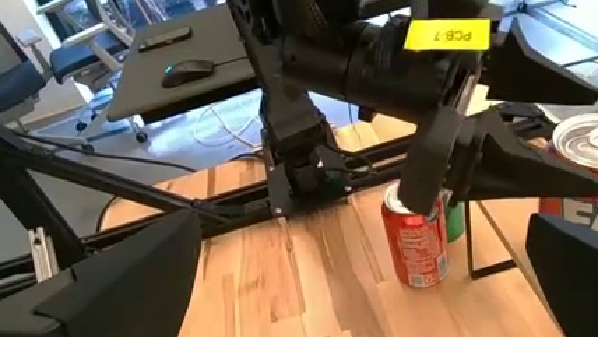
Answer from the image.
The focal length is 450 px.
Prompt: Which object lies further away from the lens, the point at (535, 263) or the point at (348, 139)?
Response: The point at (348, 139)

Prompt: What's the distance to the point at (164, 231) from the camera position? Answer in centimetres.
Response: About 9.2 centimetres

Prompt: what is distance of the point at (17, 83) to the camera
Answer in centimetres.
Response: About 264.2 centimetres

